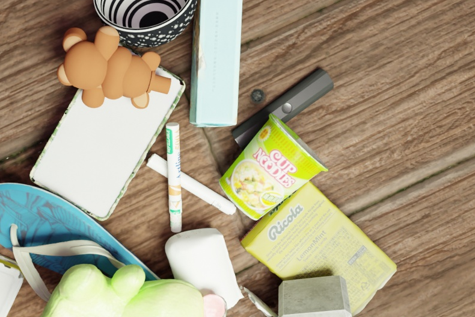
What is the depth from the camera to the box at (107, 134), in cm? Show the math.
Edges: (161, 66), (78, 207)
Physical span across the view ≈ 20.4 cm
Span in pixels = √((161 − 78)² + (207 − 66)²) = 164 px
Focal length ≈ 550 px
Depth = focal length × physical span ÷ span in pixels = 550 × 20.4 ÷ 164 = 68.4 cm
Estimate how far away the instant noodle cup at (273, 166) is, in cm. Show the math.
Edges: (235, 205), (302, 141)
Physical span across the view ≈ 11.6 cm
Span in pixels = √((302 − 235)² + (205 − 141)²) = 93 px
Depth = focal length × physical span ÷ span in pixels = 550 × 11.6 ÷ 93 = 68.6 cm
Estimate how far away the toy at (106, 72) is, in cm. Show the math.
Edges: (58, 78), (170, 78)
Physical span across the view ≈ 12.9 cm
Span in pixels = 170 − 58 = 112 px
Depth = focal length × physical span ÷ span in pixels = 550 × 12.9 ÷ 112 = 63.3 cm
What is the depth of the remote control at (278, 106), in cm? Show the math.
Edges: (236, 142), (329, 75)
Physical span across the view ≈ 14.9 cm
Span in pixels = √((329 − 236)² + (142 − 75)²) = 115 px
Depth = focal length × physical span ÷ span in pixels = 550 × 14.9 ÷ 115 = 71.3 cm
